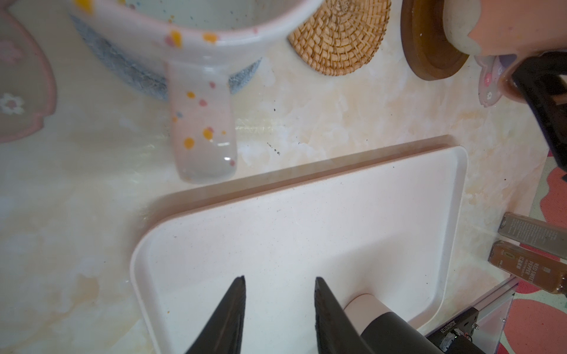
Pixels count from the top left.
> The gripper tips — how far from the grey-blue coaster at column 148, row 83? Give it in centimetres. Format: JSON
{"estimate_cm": 13.0}
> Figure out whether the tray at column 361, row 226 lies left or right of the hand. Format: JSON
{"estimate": "right"}
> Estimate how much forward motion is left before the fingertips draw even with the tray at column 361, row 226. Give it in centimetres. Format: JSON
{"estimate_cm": 11.2}
